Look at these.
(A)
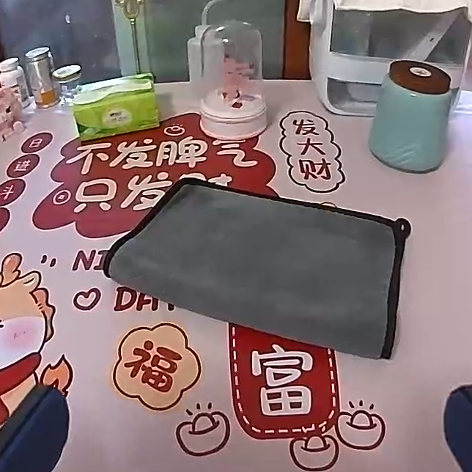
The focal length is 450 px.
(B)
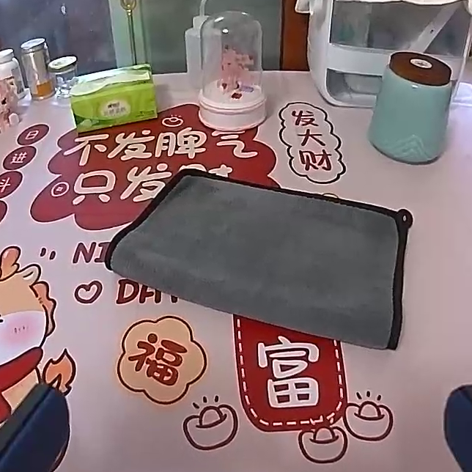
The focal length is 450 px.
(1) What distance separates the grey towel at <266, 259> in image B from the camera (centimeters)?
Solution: 46.7 centimetres.
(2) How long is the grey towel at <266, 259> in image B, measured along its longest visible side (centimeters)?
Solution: 30.5 centimetres.
